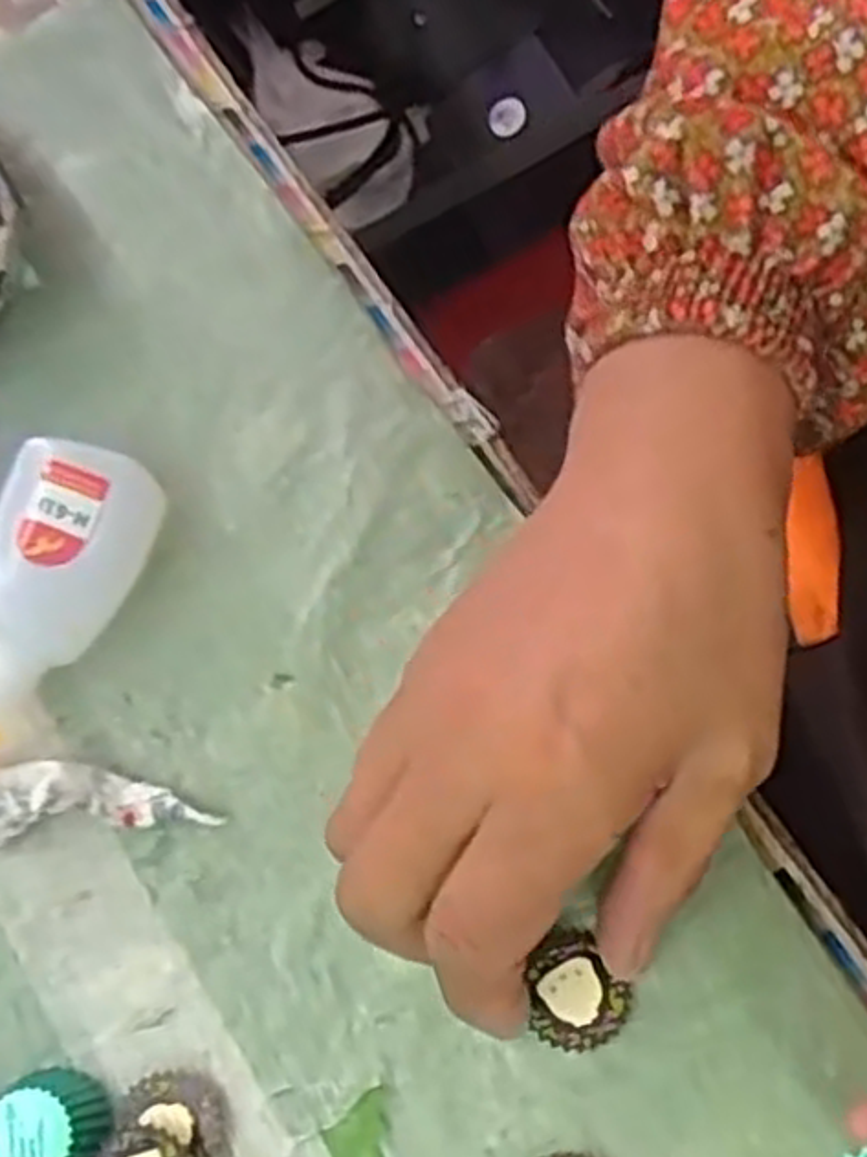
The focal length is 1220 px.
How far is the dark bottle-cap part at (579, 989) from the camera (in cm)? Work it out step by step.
Opposite edges: (578, 927), (578, 1053)
Real span ≈ 3.2 cm
Apparent span = 1053 - 927 = 126 px
Distance from the camera = focal length · real span / apparent span = 1220 · 3.2 / 126 = 31.0 cm
